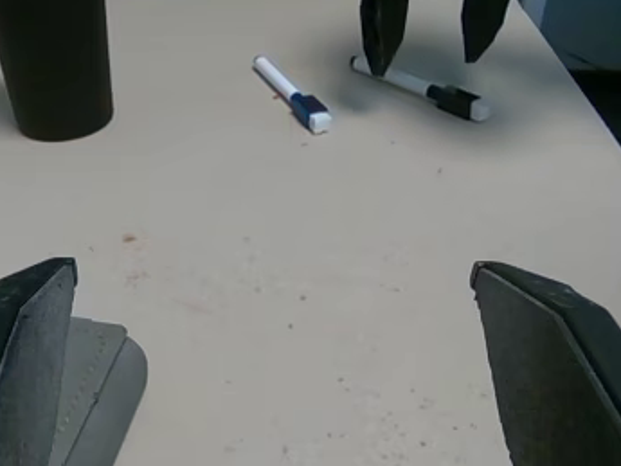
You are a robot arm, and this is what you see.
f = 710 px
How far does pixel (184, 330) lie from the point of view of this shot?
a) 10.5 in
b) 39.5 in
c) 5.4 in
d) 20.4 in
a)
What's the distance from my viewpoint to pixel (404, 457)?
a) 4.1 in
b) 8.8 in
c) 41.5 in
d) 19.1 in
b)
How much more distant from the viewpoint is pixel (26, 126) than pixel (377, 220)?
a) 0.7 in
b) 2.3 in
c) 0.4 in
d) 1.3 in
b)
